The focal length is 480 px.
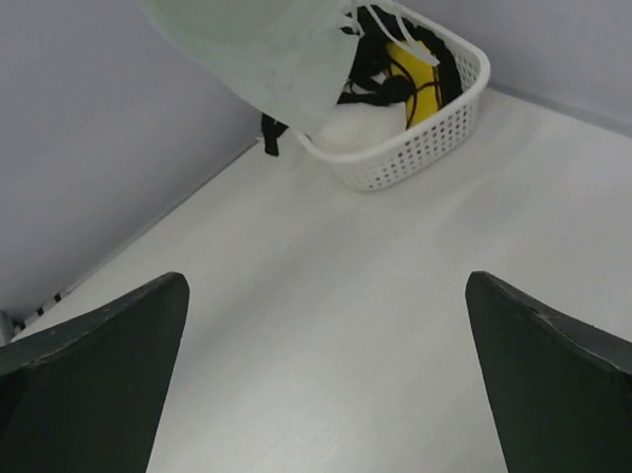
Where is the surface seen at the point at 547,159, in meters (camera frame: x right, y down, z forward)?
(0.266, -0.089, 0.527)

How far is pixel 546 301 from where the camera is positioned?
16.92 inches

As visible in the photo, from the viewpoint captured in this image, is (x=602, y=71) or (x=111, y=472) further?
(x=602, y=71)

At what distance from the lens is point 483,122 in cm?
59.7

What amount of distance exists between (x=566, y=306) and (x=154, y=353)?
1.316 ft

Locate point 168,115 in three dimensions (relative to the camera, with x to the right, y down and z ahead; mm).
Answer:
(-222, -184, 722)

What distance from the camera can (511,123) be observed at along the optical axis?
1.898 ft

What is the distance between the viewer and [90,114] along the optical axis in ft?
2.16

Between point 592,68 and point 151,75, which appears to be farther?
point 151,75

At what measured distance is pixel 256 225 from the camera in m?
0.63

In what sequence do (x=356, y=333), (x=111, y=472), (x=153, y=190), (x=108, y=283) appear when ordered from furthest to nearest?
(x=153, y=190) → (x=108, y=283) → (x=356, y=333) → (x=111, y=472)

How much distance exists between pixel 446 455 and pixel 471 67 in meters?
0.43

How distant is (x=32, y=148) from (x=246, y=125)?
1.041ft

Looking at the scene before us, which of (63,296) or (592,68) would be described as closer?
(592,68)

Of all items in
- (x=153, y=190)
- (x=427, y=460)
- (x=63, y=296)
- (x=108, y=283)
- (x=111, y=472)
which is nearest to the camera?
(x=111, y=472)

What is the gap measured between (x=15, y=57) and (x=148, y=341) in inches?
24.00

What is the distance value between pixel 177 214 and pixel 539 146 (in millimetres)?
497

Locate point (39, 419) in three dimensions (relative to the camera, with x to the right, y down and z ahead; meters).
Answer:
(-0.044, 0.029, 0.078)

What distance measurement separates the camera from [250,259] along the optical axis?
1.954ft

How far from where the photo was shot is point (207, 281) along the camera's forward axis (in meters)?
0.60

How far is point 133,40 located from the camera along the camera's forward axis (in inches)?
25.32

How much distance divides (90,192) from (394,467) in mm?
572

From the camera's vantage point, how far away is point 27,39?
1.888 ft
